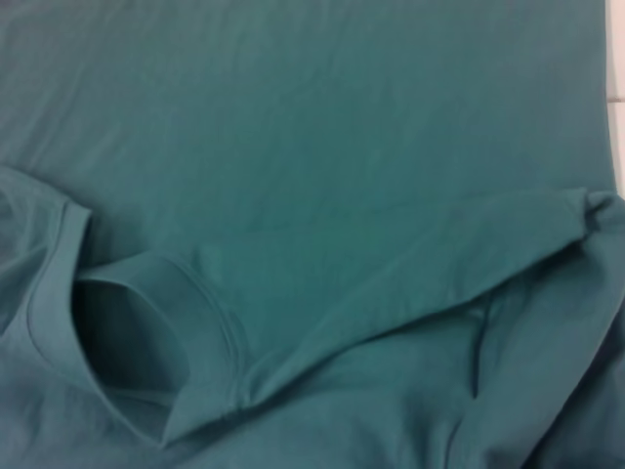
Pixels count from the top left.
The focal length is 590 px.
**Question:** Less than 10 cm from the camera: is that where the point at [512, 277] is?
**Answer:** Nope

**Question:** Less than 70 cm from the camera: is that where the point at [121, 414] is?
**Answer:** Yep

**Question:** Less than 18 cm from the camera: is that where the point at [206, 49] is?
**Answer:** Nope

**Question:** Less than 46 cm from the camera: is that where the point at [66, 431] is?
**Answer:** Yep

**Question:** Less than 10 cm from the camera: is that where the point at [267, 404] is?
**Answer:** Nope

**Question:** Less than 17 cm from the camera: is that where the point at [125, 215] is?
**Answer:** Nope

